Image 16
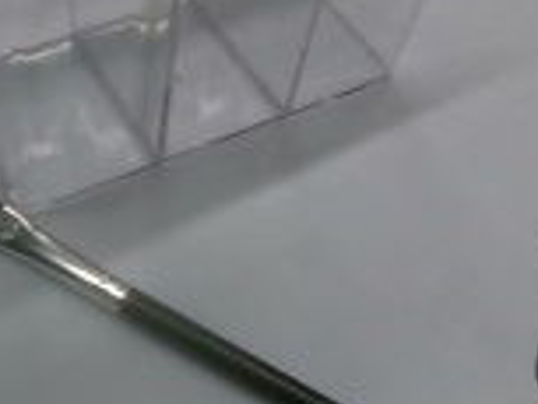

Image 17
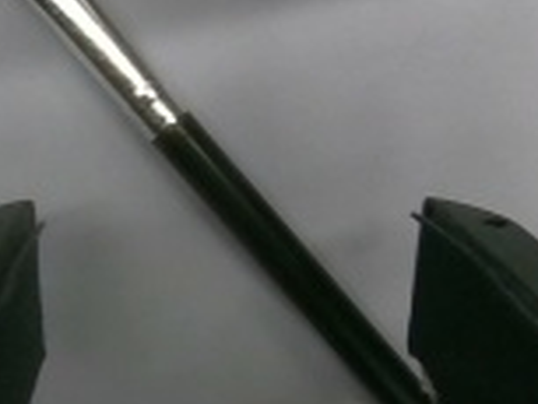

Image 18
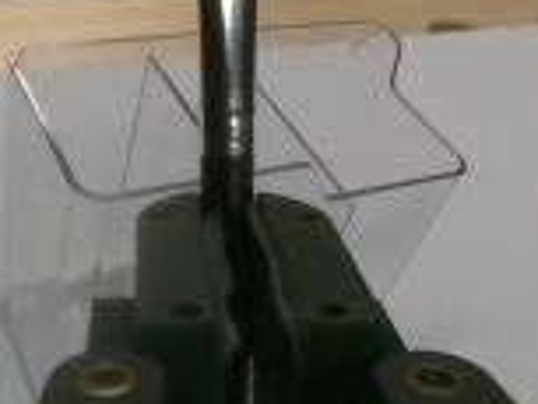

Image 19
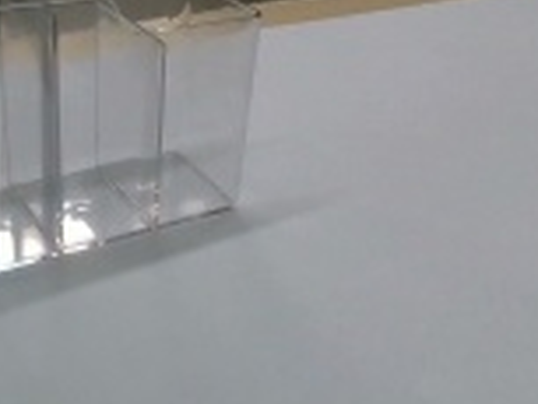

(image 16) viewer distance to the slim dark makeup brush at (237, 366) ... 17.8 centimetres
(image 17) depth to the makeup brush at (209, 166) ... 11.9 centimetres
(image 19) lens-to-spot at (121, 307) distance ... 26.8 centimetres
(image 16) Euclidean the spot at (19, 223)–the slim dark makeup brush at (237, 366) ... 6.7 centimetres
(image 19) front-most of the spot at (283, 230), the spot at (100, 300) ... The spot at (100, 300)
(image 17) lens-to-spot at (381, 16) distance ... 12.7 centimetres
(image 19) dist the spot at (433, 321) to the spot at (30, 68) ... 16.6 centimetres
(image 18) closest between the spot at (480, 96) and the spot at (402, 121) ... The spot at (402, 121)
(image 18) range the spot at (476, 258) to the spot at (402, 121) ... 11.5 centimetres
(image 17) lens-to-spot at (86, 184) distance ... 11.7 centimetres
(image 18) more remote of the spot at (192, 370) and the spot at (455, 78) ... The spot at (455, 78)
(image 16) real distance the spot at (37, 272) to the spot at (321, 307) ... 7.2 centimetres
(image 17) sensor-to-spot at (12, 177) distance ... 11.4 centimetres
